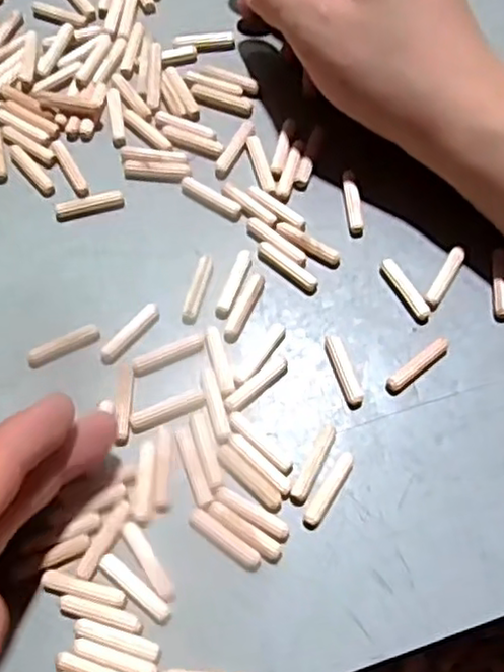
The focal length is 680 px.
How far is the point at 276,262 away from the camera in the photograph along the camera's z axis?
28.3cm

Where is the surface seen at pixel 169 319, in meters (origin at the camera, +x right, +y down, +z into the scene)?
(-0.033, -0.006, 0.275)

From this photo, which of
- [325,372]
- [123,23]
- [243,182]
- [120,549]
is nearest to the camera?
[120,549]

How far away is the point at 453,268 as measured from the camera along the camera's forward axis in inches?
11.04

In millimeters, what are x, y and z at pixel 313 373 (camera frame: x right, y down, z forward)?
(24, 15, 265)

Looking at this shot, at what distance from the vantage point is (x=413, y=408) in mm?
258

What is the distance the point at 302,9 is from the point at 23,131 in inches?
5.18

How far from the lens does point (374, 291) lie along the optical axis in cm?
28.1

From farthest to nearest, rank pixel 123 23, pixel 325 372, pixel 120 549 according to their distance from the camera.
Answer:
1. pixel 123 23
2. pixel 325 372
3. pixel 120 549

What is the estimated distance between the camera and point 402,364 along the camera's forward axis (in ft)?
0.88

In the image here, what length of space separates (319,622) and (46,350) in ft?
0.47

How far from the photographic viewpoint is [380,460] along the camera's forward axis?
0.25 meters

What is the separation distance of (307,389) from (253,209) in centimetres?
8.2

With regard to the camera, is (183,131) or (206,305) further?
(183,131)

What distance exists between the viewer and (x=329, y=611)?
0.23 meters

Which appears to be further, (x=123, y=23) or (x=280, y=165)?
(x=123, y=23)

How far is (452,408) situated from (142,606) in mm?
134

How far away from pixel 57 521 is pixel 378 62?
0.20 metres

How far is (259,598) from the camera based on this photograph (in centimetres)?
23.0

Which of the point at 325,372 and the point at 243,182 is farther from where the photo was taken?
the point at 243,182

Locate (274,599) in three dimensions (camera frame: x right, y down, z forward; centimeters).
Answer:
(0.8, 9.1, 23.0)

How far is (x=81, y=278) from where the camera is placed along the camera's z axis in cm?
28.6
